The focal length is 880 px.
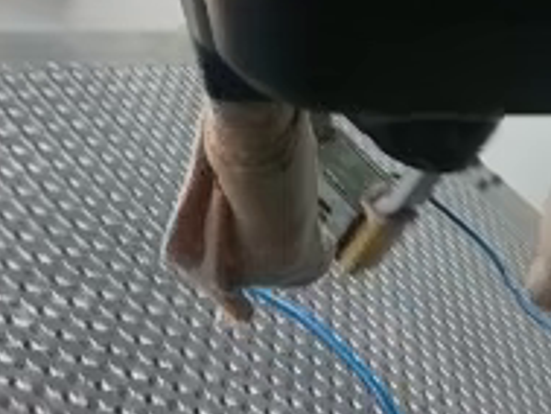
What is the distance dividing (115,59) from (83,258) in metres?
0.268

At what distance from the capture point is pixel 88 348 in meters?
0.534

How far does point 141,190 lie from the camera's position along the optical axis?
66.8cm

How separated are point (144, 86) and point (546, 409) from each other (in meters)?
0.429

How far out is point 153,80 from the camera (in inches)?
31.48

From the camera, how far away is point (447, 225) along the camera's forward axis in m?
0.812

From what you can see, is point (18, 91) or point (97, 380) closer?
point (97, 380)

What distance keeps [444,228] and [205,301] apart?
28.7cm

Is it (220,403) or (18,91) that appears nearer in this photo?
(220,403)

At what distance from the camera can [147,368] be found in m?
0.541

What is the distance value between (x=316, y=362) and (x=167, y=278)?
0.115 m

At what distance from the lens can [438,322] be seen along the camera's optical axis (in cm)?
69.1

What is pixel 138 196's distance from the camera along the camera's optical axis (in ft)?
2.176

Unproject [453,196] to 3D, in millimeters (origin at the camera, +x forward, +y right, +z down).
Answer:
(861, 175, -10)

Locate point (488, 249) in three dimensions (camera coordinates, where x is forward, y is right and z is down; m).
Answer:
(0.807, 0.197, 0.040)

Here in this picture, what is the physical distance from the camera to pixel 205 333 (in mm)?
582

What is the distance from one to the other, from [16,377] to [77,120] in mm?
263

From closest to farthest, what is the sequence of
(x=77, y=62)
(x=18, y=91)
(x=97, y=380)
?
(x=97, y=380), (x=18, y=91), (x=77, y=62)

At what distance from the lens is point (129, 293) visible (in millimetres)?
583

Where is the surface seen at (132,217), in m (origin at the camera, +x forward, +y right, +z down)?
(0.642, -0.100, 0.007)

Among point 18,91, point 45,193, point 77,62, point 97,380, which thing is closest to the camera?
point 97,380

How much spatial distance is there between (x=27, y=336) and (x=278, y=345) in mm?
162
